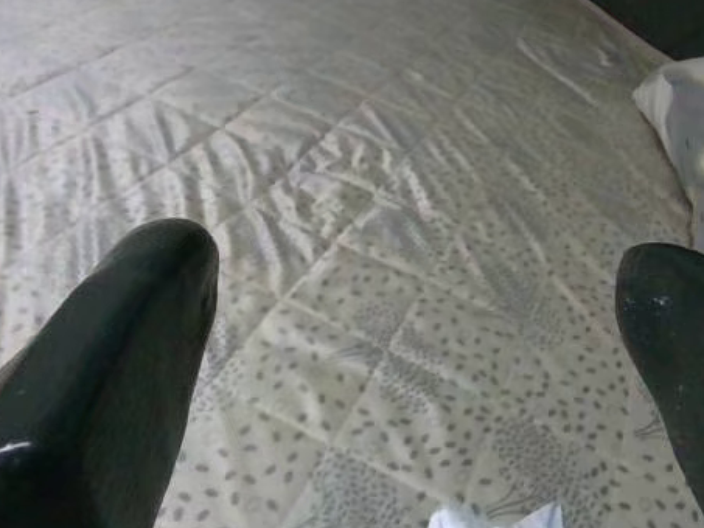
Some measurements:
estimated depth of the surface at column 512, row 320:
0.57 m.
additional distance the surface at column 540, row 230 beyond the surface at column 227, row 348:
0.19 m.
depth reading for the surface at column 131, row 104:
0.69 m.
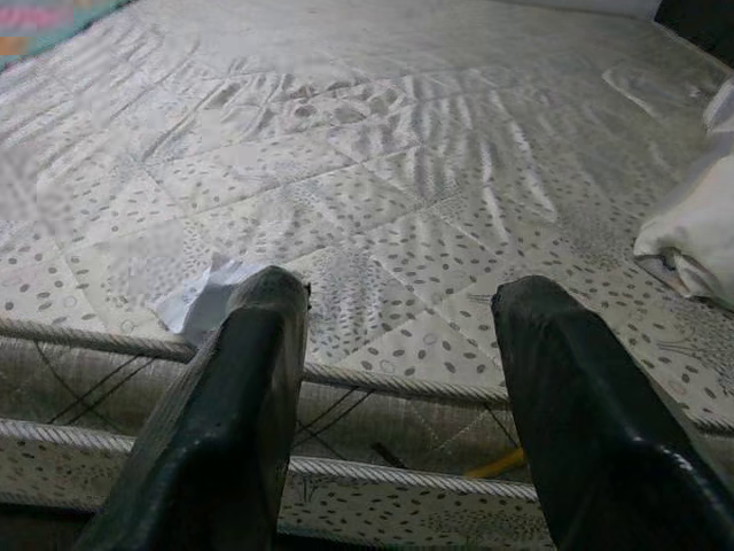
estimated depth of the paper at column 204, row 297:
0.29 m.
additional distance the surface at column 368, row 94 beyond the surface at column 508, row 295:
0.56 m.
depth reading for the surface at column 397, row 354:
0.32 m.
